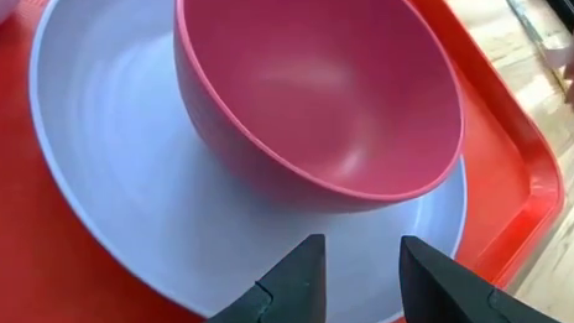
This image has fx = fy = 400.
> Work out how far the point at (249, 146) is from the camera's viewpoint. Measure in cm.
about 14.5 centimetres
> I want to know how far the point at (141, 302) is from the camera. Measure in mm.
about 182 millimetres
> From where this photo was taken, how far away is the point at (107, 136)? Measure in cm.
about 20.4 centimetres
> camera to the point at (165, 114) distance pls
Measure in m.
about 0.224 metres
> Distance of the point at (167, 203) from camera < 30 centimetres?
yes
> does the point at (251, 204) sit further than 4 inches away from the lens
yes
